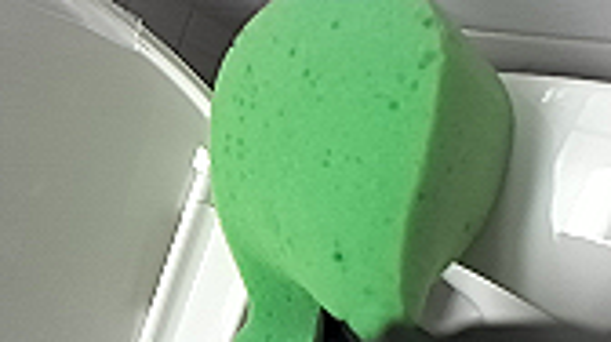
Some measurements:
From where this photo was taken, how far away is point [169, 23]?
~17.2 in
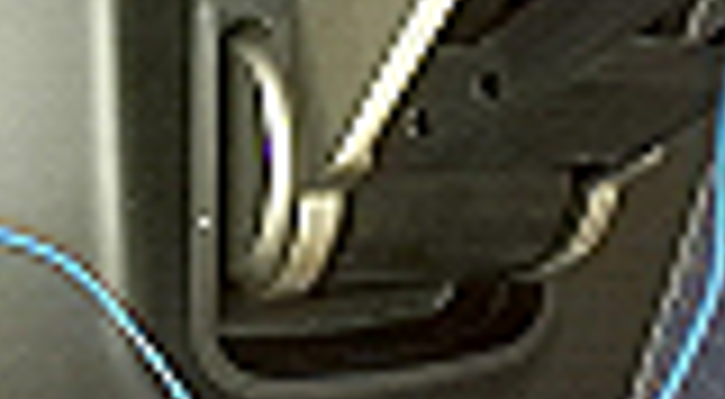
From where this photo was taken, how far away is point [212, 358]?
~14.3 in
